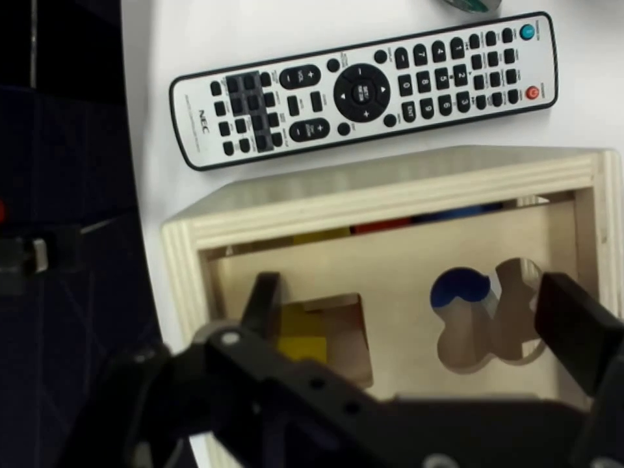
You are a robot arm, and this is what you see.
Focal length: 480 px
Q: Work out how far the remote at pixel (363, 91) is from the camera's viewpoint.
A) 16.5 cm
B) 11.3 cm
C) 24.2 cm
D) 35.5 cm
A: C)
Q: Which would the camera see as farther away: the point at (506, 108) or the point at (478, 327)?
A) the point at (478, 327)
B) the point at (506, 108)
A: B)
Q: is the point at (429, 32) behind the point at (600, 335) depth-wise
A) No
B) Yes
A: B)
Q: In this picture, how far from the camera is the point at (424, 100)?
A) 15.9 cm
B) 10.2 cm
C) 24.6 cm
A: C)
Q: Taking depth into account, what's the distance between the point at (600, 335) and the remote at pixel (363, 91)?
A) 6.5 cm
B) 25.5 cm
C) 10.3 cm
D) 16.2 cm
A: D)
